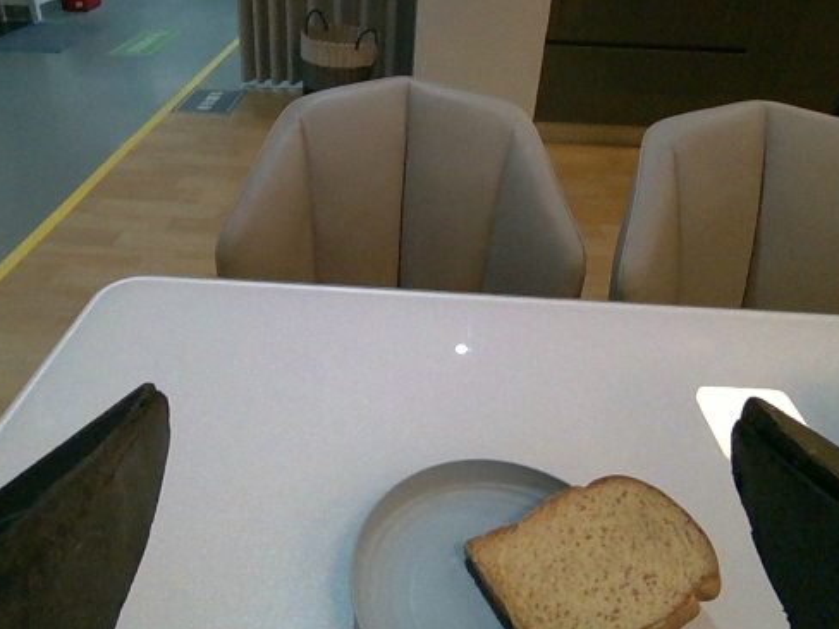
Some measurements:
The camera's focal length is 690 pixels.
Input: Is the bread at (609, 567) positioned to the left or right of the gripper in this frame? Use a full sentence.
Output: Horizontally, the bread at (609, 567) is offset from the gripper to the right.
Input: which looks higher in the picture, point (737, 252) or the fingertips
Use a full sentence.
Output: In the picture, point (737, 252) appears higher than the fingertips.
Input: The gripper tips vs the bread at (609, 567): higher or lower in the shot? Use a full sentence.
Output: In the shot, the gripper tips appear higher than the bread at (609, 567).
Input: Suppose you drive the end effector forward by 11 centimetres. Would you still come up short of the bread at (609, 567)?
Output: yep
